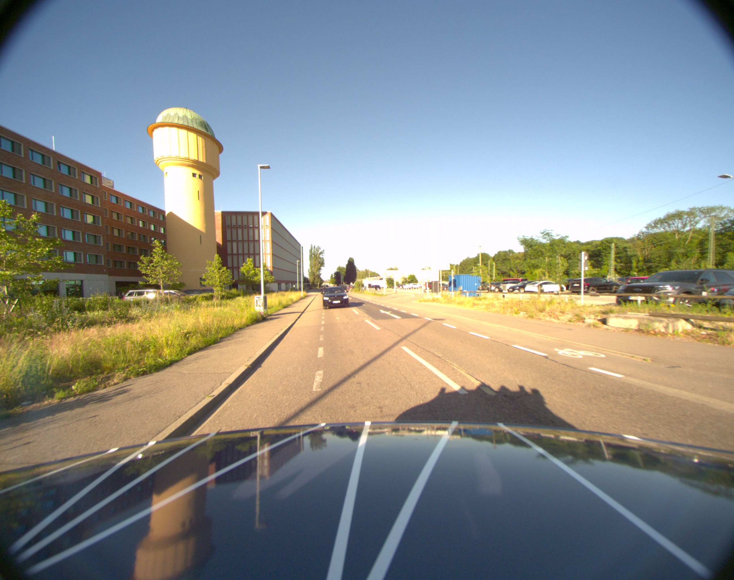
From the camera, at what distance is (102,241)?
4058 cm

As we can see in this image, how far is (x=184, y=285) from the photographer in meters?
46.3

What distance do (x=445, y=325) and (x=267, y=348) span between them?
719 centimetres

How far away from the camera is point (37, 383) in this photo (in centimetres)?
391

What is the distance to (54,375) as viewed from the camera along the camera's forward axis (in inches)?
184

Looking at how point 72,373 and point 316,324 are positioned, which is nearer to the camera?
point 72,373

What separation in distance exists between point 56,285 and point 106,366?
1122 cm

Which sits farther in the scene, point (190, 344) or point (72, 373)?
point (190, 344)

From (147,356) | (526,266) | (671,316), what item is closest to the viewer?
(147,356)

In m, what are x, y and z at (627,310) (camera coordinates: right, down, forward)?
(9.45, 0.65, 9.40)

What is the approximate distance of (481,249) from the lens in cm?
4715

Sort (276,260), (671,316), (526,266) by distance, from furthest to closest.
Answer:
(276,260) → (526,266) → (671,316)

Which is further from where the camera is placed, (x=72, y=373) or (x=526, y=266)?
(x=526, y=266)

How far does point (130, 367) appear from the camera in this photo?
5.63 meters

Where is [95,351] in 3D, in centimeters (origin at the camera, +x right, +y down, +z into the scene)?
(-607, 130, 573)

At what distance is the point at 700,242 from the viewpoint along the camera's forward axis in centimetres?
7633

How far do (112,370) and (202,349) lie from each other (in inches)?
83.9

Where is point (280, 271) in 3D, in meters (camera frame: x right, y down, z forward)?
(-25.35, -6.06, 74.22)

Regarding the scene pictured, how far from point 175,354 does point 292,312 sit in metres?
12.1

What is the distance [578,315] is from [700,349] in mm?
4374

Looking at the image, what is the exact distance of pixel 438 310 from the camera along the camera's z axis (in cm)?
1681

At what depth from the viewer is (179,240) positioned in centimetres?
4992

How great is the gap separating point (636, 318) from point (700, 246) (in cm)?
11589
